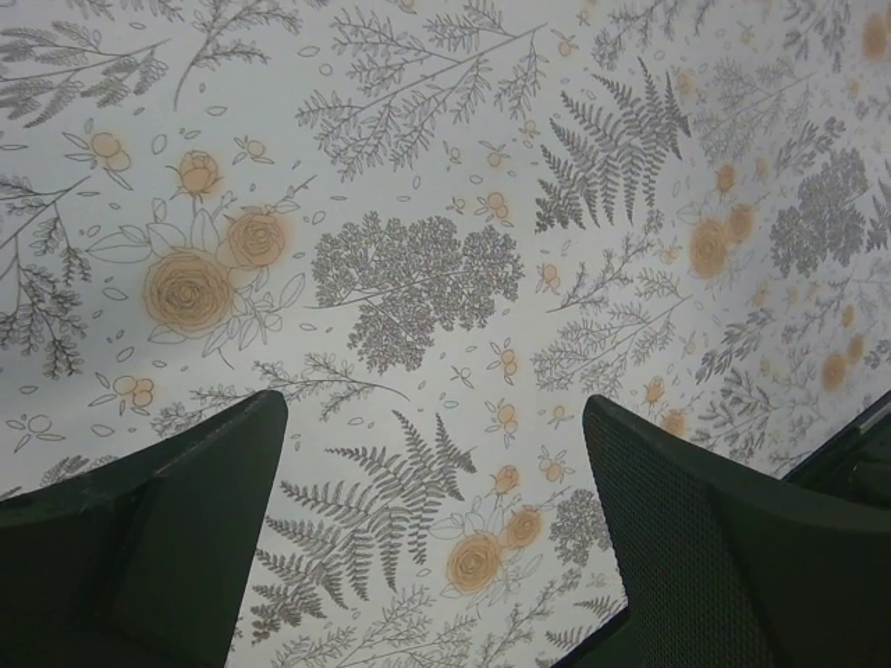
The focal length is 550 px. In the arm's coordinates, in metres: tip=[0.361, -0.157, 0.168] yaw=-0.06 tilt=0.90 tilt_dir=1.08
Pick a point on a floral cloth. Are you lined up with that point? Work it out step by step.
Floral cloth: at (440, 221)
Spot straight below the gripper: (296, 351)
Error right in the picture ≈ 0.082 m
Error up in the picture ≈ 0.071 m
Picture right, in the arm's axes = (cos(yaw), sin(yaw)) = (cos(-0.06), sin(-0.06)) = (0.998, -0.060)
Picture up, in the arm's axes = (-sin(yaw), cos(yaw)) = (0.060, 0.998)
Move = error right × picture right + error up × picture up = 0.082 × (0.998, -0.060) + 0.071 × (0.060, 0.998) = (0.086, 0.066) m
New position = tip + move = (0.361, -0.157) + (0.086, 0.066) = (0.447, -0.091) m
Distance to move = √(0.086² + 0.066²) = 0.108 m
Lined up (within 0.02 m)? 0.108 ≥ 0.02, so no
